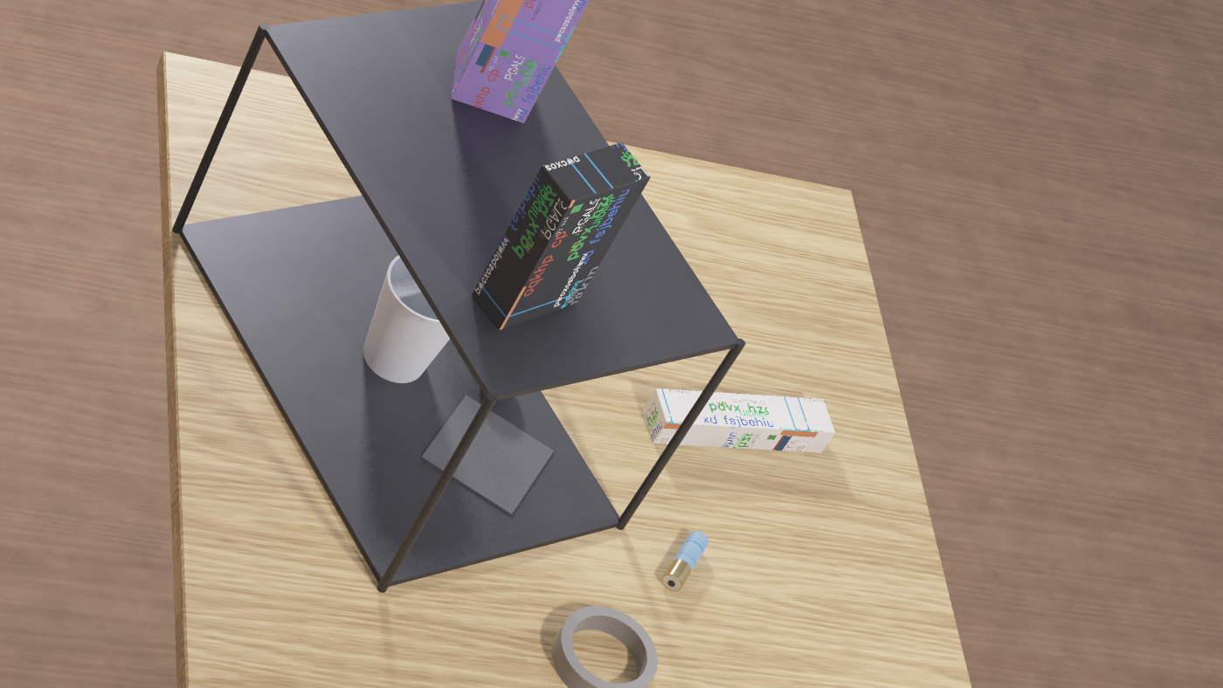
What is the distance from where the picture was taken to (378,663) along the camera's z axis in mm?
2602

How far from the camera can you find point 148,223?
3.945m

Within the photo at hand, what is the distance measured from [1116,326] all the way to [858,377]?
1.625m

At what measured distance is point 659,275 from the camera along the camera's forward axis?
2.648 metres

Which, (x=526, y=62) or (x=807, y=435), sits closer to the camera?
(x=526, y=62)

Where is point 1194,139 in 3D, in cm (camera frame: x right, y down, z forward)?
(102.2, -35.9, 506.0)

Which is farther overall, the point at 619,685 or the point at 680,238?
the point at 680,238

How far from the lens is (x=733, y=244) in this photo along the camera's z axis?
3164 mm

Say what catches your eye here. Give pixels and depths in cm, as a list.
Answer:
- box (741,421): 293.7 cm

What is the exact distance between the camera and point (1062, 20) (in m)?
5.137

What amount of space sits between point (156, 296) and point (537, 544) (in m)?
1.255

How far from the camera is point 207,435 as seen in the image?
269.6cm

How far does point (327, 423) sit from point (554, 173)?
0.458 metres

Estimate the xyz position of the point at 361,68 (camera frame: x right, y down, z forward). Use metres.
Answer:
(-0.232, -0.255, 2.670)

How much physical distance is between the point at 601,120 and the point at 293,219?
159.3 centimetres

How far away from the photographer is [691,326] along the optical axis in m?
2.621

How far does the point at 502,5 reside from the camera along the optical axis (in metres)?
2.608

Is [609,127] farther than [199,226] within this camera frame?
Yes
